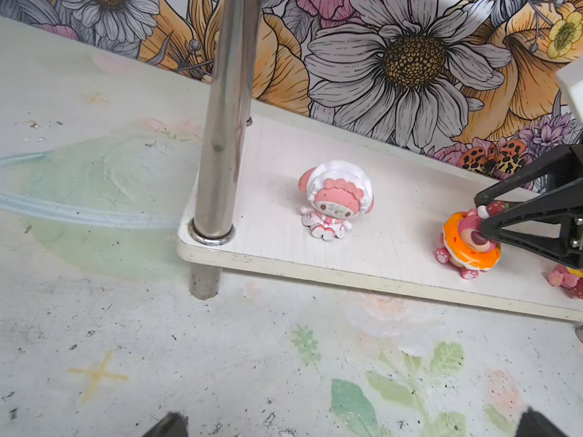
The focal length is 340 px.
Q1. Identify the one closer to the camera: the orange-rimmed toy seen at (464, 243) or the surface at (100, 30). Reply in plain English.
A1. The orange-rimmed toy seen at (464, 243) and the surface at (100, 30) differ in depth, and the closer of them is the orange-rimmed toy seen at (464, 243).

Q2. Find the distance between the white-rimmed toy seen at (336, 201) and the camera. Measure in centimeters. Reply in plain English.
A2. The depth of the white-rimmed toy seen at (336, 201) is 24.9 centimeters.

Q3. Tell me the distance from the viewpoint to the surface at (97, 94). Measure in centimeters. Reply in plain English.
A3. The surface at (97, 94) lies at roughly 46.0 centimeters from the camera.

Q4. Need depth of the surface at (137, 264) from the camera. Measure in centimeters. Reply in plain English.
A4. In this image, the depth of the surface at (137, 264) is roughly 30.3 centimeters.

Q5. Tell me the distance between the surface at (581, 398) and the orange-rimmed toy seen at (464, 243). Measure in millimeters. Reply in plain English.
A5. The orange-rimmed toy seen at (464, 243) lies at a distance from the surface at (581, 398) of about 227 millimeters.

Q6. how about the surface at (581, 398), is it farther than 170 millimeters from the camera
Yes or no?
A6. yes

